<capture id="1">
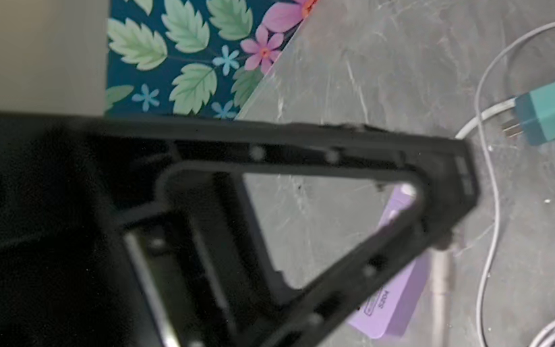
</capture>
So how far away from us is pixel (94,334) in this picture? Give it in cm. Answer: About 10.2 centimeters from the camera.
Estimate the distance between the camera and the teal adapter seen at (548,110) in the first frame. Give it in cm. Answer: I'd estimate 29.7 centimeters.
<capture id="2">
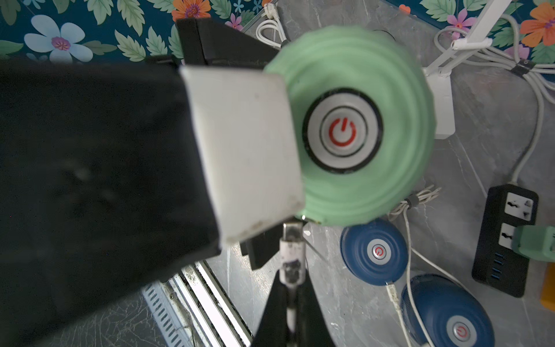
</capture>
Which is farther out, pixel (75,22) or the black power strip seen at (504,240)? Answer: Looks like pixel (75,22).
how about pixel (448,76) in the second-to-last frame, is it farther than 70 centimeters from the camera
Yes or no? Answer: no
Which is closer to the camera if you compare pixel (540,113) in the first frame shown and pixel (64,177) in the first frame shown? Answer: Pixel (64,177) in the first frame shown is closer to the camera.
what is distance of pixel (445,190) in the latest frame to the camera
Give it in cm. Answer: Estimated at 36.2 centimeters.
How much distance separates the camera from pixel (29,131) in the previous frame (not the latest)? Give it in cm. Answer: The depth is 9.7 centimeters.
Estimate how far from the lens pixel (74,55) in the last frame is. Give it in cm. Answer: 41.6 centimeters from the camera.
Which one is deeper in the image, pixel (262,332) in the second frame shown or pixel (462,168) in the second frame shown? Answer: Pixel (462,168) in the second frame shown, I'd say.
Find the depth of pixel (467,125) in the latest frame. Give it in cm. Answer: That's 38.4 centimeters.
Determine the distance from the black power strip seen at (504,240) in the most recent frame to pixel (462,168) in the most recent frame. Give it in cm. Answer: I get 12.4 centimeters.
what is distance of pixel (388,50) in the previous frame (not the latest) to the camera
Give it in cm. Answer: Around 48.0 centimeters.
